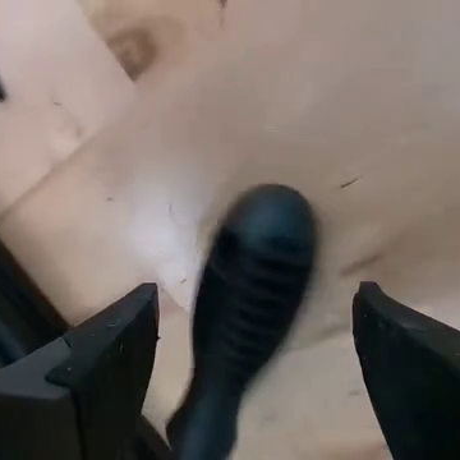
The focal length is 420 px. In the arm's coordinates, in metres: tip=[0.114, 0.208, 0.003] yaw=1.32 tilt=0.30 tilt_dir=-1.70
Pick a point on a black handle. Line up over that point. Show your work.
Black handle: at (248, 300)
Spot straight below the gripper: (259, 302)
Gap right in the picture: about -0.003 m
Gap up in the picture: about -0.001 m
Picture right, in the arm's axes = (cos(yaw), sin(yaw)) = (cos(1.32), sin(1.32)) = (0.248, 0.969)
Picture up, in the arm's axes = (-sin(yaw), cos(yaw)) = (-0.969, 0.248)
Move = gap right * picture right + gap up * picture up = -0.003 * (0.248, 0.969) + (-0.001) * (-0.969, 0.248) = (0.000, -0.003) m
Target = tip + move = (0.114, 0.208) + (0.000, -0.003) = (0.114, 0.205) m
Distance to move = sqrt(0.000^2 + (-0.003)^2) = 0.003 m
Already lined up (within 0.02 m)? 0.003 < 0.02, so yes
